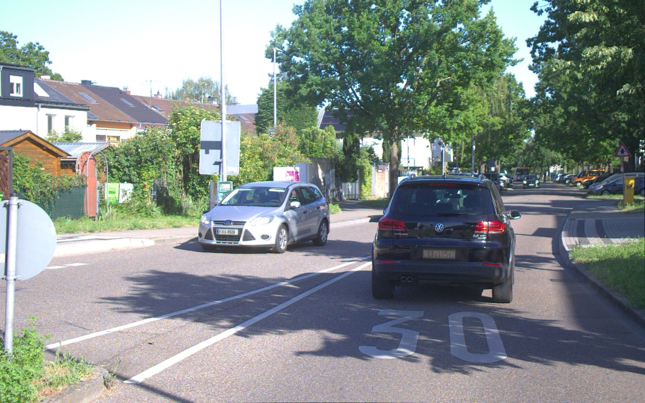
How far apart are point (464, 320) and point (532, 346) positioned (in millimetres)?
1989

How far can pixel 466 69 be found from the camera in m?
59.2

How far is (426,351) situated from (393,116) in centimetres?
4875

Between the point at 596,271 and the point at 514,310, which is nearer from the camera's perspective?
the point at 514,310

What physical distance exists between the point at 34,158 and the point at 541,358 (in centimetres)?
2047

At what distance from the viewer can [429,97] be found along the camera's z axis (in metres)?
58.1

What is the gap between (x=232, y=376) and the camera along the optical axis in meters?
8.84

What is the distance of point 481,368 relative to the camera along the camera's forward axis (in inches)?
380

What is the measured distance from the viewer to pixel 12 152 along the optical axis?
79.9ft

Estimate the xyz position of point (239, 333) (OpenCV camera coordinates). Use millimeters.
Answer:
(-805, 1334, 11376)

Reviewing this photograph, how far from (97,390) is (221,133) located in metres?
31.4

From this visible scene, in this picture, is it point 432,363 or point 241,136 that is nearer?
point 432,363

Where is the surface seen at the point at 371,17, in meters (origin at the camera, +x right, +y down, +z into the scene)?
(2.40, -8.33, 53.69)

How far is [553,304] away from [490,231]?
1512 mm

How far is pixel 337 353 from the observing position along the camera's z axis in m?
10.1

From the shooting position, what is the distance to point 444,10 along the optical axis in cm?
5583

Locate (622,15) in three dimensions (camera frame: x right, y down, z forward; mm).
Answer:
(4517, -2698, 17203)

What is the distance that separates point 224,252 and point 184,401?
592 inches

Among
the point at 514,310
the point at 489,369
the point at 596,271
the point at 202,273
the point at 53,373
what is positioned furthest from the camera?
the point at 596,271

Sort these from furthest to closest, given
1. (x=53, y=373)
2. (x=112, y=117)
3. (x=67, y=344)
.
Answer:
1. (x=112, y=117)
2. (x=67, y=344)
3. (x=53, y=373)

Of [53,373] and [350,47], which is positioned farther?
[350,47]

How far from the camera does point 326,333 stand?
11.4m

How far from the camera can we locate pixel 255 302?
14.2m
